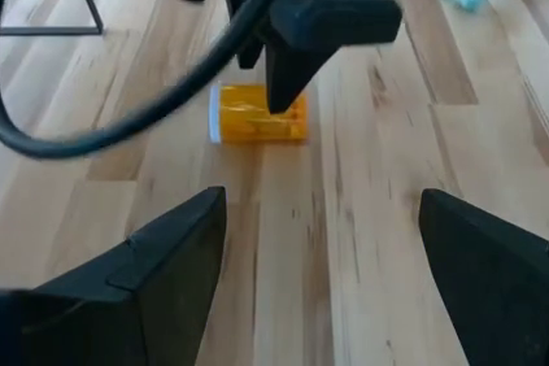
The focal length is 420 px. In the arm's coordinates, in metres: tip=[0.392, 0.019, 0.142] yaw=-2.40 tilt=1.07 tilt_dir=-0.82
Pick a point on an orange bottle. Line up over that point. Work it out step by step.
Orange bottle: pixel (243, 121)
Where the gripper would land: (317, 360)
Error right in the image ≈ -0.049 m
Error up in the image ≈ 0.154 m
Image right, in the arm's axes = (cos(yaw), sin(yaw)) = (cos(-2.40), sin(-2.40)) = (-0.737, -0.675)
Image up, in the arm's axes = (-sin(yaw), cos(yaw)) = (0.675, -0.737)
Move = error right · image right + error up · image up = -0.049 · (-0.737, -0.675) + 0.154 · (0.675, -0.737) = (0.140, -0.080) m
Target = tip + move = (0.392, 0.019) + (0.140, -0.080) = (0.532, -0.061) m
Distance to move = √(0.140² + (-0.080)²) = 0.161 m
Already lined up (within 0.02 m)? 0.161 ≥ 0.02, so no
